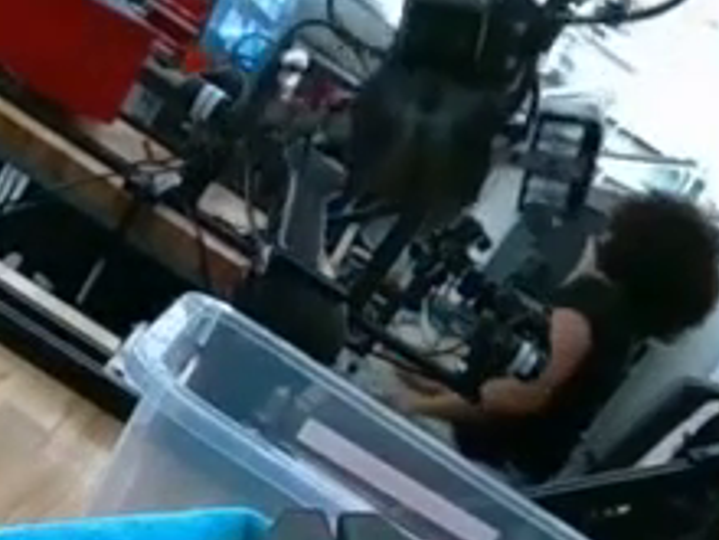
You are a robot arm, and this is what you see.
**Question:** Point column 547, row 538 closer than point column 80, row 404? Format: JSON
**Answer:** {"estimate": true}

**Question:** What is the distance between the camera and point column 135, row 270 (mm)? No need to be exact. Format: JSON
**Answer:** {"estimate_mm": 2002}

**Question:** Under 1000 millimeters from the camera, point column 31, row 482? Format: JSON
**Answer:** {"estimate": true}

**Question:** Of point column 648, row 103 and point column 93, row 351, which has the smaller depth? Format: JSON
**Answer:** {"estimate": "point column 93, row 351"}

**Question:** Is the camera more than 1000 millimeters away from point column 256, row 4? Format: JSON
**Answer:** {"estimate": true}

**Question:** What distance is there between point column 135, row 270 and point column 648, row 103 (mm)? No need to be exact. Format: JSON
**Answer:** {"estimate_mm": 4355}

